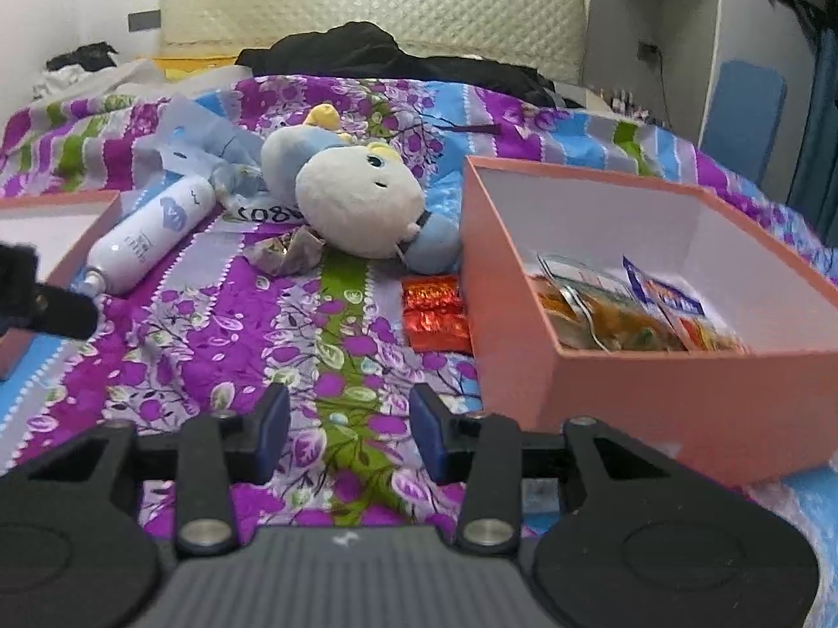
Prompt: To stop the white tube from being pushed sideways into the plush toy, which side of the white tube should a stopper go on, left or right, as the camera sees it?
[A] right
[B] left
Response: [A] right

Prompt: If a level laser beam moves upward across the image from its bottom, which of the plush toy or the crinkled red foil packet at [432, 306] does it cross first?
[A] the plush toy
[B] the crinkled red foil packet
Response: [B] the crinkled red foil packet

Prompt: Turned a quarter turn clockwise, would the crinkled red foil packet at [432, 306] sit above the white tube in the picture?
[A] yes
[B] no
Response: [B] no

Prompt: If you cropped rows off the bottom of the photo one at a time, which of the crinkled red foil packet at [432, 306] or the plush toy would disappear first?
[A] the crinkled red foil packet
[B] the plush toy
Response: [A] the crinkled red foil packet

